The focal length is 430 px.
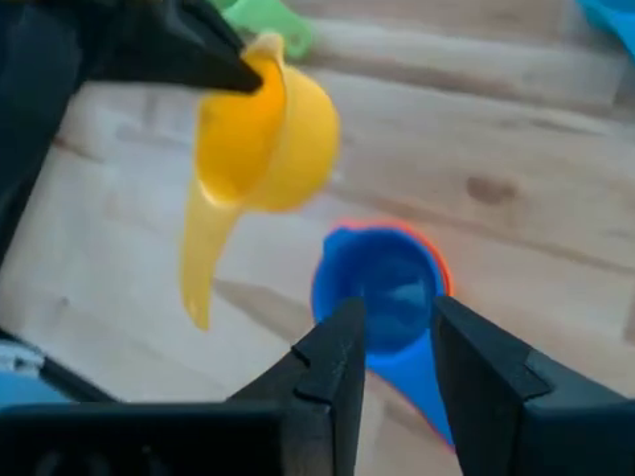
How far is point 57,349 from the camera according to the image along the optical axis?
420 mm

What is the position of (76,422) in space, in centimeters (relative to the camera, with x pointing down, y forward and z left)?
(1.5, 3.6, 1.9)

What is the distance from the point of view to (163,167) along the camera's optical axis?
40.8 centimetres

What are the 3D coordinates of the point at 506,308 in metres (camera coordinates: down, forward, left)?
(0.045, 0.262, -0.121)

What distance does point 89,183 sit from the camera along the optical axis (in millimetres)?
445

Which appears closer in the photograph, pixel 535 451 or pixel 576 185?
pixel 535 451

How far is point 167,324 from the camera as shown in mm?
372

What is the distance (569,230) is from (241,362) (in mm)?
252

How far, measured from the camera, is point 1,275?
0.473 metres

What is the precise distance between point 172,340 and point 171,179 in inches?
5.62

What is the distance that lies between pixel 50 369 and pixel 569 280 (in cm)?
44.4

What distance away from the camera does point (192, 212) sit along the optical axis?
0.206m

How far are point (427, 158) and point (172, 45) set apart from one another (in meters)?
0.189

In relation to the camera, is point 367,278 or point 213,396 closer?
point 367,278

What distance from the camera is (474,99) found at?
0.296 meters

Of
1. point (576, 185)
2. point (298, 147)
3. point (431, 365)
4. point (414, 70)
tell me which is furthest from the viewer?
point (414, 70)

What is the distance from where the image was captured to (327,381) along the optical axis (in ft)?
0.205

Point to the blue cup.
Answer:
[377,291]
